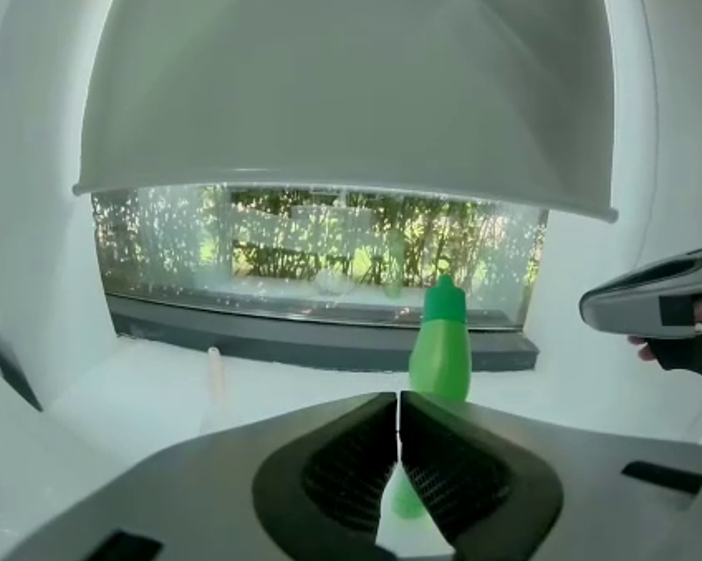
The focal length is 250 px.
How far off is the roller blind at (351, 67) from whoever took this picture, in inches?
8.5 inches
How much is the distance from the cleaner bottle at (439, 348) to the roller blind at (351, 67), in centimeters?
28.4 centimeters
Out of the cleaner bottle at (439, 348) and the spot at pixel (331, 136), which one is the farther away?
The spot at pixel (331, 136)
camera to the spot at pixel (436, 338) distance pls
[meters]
0.156 meters
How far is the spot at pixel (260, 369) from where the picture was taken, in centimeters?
43.7 centimeters
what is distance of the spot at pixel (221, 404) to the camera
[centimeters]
36.5 centimeters
